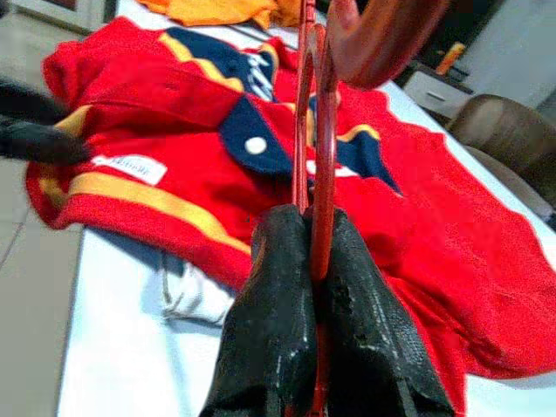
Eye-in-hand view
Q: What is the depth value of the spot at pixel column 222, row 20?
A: 66.9 cm
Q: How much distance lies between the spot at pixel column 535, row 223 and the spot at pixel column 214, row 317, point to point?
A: 60.5 cm
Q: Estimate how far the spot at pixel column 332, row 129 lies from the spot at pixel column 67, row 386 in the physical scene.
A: 16.7 cm
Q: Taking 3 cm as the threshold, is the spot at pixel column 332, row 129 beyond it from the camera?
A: Yes
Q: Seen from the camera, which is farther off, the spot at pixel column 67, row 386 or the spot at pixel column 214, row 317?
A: The spot at pixel column 214, row 317
